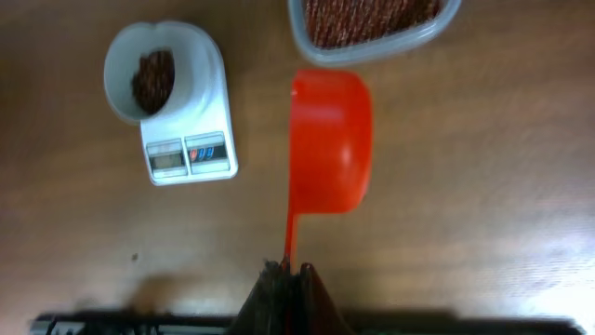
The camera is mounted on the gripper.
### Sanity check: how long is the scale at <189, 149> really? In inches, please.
9.1in

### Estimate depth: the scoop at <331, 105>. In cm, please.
10.0cm

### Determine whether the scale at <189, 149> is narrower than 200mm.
yes

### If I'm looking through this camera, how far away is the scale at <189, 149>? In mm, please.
440mm

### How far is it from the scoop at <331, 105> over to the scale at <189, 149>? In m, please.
0.379m

